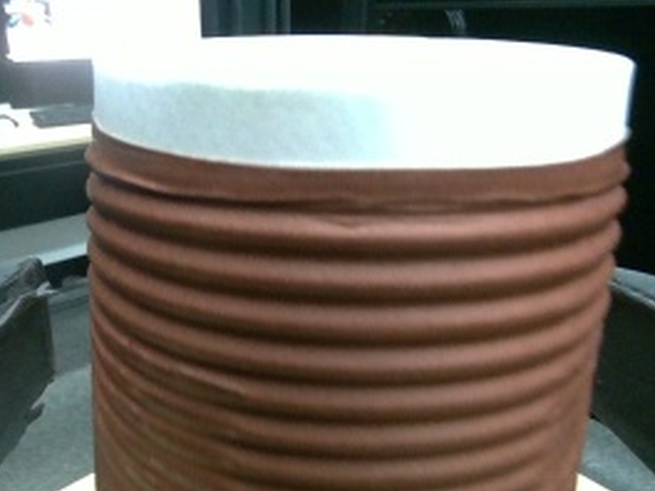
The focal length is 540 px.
**Question:** Estimate how far from the lens the point at column 83, row 28 is. (Unit: m) Reply in plain English.
**Answer:** Maybe 1.52 m.

**Question:** Looking at this photo, is the point at column 85, row 127 farther from the camera than the point at column 80, row 80? (yes/no)
**Answer:** No.

**Question:** distance from camera to the point at column 13, row 3? (Unit: m) Reply in plain English.
**Answer:** Approximately 1.39 m.

**Question:** Does the camera see the point at column 653, row 115 at a greater distance than the point at column 83, row 296? (yes/no)
**Answer:** No.

**Question:** Quick check: how far is the point at column 83, row 296 from the point at column 542, row 6? (Unit: m) Reply in plain English.
**Answer:** The distance is about 1.71 m.

**Question:** Estimate the distance from the camera to the point at column 542, row 6. (Unit: m) Reply in plain English.
**Answer:** Estimated at 1.08 m.

**Question:** Distance of the point at column 13, row 3 relative to the point at column 80, row 80? (Unit: m) Reply in plain English.
**Answer:** Somewhere around 0.33 m.

